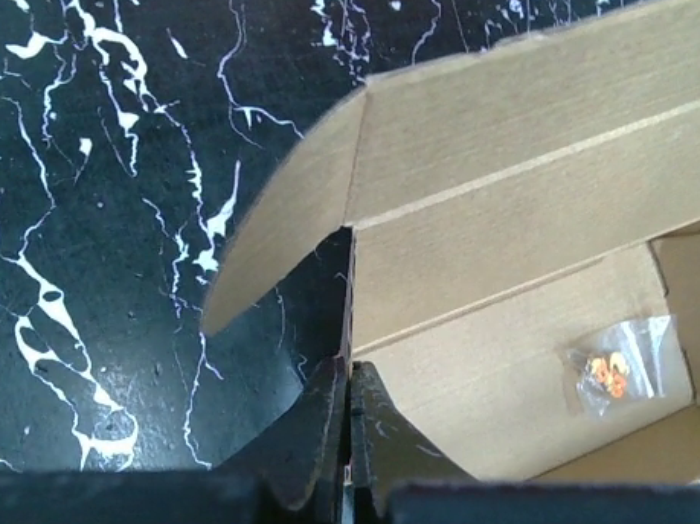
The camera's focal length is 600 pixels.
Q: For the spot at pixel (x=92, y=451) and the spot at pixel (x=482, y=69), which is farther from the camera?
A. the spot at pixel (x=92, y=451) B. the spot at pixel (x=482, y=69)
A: A
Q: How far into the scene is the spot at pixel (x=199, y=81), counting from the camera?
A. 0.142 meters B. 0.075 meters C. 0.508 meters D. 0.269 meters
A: D
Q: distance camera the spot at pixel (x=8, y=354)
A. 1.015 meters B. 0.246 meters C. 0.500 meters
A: B
